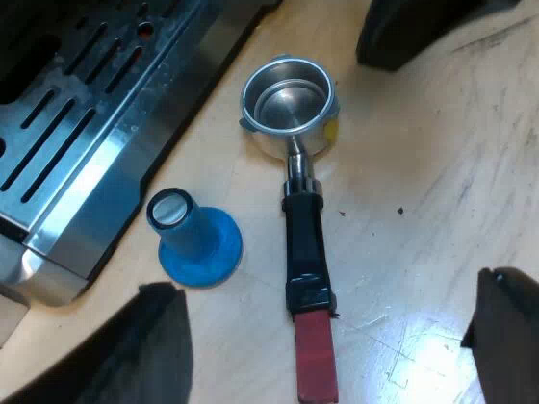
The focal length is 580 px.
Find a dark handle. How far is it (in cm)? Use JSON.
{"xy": [309, 286], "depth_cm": 32.3}
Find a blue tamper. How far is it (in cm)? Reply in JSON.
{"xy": [199, 249], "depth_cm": 33.1}
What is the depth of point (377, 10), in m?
0.246
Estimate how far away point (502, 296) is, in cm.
10.1
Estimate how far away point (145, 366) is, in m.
0.095
